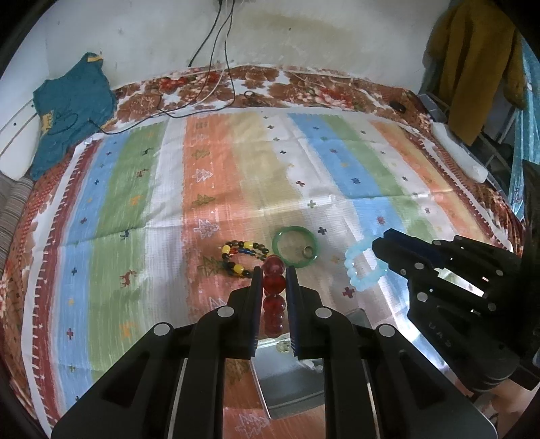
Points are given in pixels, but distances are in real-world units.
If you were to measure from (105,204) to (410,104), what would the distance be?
1.33 m

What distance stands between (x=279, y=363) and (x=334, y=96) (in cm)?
92.2

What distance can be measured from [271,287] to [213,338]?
6.1cm

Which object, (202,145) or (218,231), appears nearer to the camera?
(218,231)

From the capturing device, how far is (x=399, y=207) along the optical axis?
421 millimetres

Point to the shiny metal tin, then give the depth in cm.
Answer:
(290,382), 20.6 cm

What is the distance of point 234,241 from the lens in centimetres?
32.1

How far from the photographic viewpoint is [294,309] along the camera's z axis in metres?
0.08

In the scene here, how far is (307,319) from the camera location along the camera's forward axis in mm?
74

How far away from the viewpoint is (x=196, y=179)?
39.1cm

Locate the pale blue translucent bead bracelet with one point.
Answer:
(363,267)

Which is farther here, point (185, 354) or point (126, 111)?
point (126, 111)

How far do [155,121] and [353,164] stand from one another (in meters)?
0.59

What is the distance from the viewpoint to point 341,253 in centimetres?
33.1

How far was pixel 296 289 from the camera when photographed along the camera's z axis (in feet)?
0.31

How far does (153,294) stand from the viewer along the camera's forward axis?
9.72 inches

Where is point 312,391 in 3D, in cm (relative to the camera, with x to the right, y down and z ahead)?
(4.9, 21.7, 19.9)

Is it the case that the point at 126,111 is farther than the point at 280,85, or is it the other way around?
the point at 280,85

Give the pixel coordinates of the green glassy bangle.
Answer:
(295, 247)

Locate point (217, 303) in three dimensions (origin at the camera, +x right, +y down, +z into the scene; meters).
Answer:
(-0.075, 0.109, 0.257)
